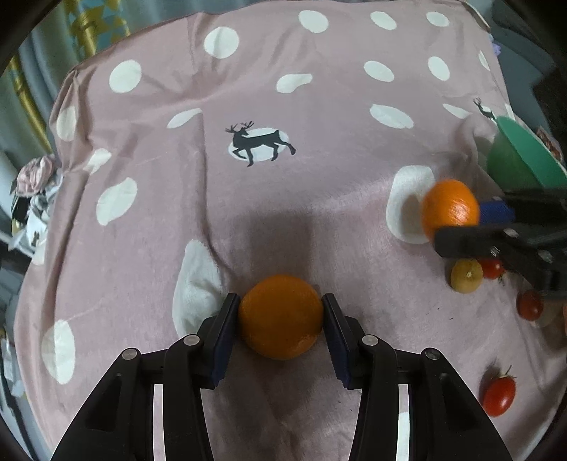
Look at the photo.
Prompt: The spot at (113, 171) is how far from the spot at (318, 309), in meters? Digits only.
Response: 0.318

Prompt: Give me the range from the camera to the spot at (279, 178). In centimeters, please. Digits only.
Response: 18.9

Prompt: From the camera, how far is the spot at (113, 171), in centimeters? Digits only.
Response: 23.2

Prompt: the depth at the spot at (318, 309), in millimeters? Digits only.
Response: 103

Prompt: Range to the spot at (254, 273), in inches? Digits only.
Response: 5.2

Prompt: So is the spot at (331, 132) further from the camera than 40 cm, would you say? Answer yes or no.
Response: no

